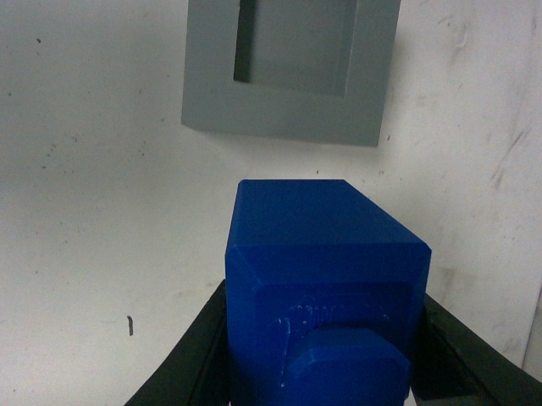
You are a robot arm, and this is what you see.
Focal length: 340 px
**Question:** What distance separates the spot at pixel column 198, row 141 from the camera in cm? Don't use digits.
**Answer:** Twenty-two centimetres.

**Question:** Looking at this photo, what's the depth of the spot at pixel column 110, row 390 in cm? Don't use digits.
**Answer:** Twenty-four centimetres.

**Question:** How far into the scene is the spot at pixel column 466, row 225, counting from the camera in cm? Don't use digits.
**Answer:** Twenty-seven centimetres.

